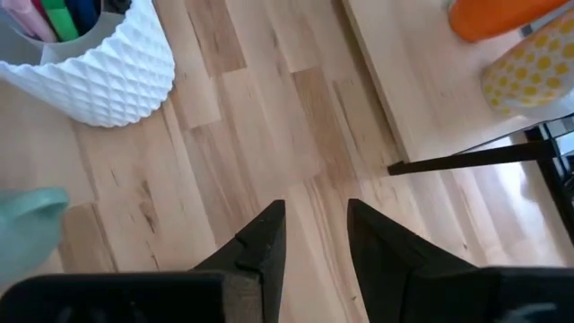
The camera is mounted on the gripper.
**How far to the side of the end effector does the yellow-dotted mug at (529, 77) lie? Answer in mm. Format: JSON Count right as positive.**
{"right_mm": 207}

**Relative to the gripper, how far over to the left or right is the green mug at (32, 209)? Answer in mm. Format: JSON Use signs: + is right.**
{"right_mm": -187}

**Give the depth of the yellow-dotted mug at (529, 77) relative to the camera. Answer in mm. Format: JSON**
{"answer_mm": 264}

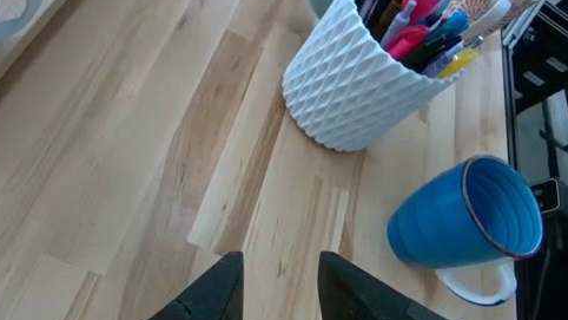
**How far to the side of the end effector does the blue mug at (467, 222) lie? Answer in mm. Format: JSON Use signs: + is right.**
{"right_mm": 152}

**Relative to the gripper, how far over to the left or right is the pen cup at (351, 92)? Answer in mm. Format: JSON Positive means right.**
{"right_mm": 72}

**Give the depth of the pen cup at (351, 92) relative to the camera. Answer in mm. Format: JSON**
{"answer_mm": 315}

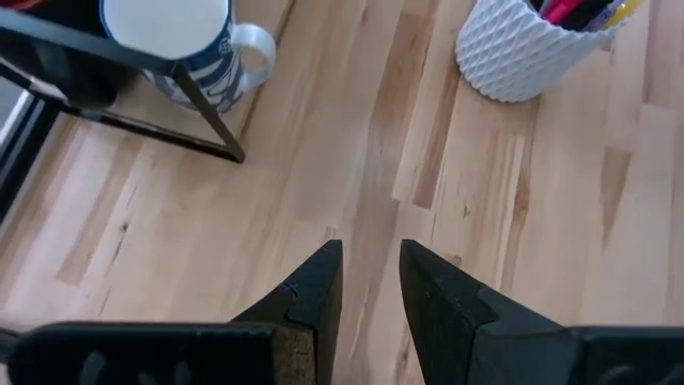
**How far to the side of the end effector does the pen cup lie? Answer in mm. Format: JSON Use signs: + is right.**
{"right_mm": 151}

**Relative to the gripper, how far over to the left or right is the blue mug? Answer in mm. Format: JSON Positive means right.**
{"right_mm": -116}

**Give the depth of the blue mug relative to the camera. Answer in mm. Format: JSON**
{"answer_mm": 228}

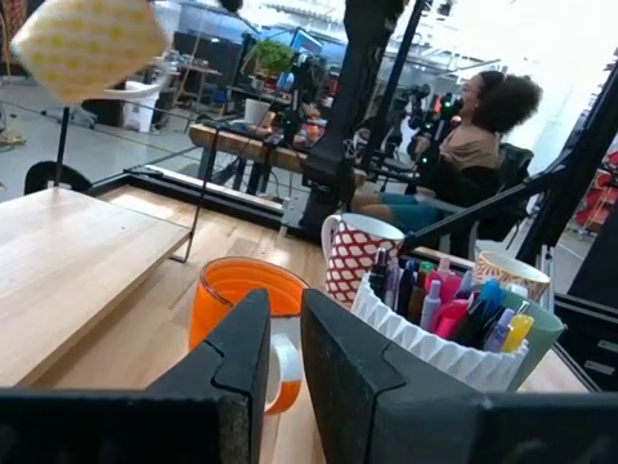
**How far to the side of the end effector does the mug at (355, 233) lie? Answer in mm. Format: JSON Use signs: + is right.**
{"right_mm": 119}

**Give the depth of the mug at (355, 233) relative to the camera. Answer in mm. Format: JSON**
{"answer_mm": 522}

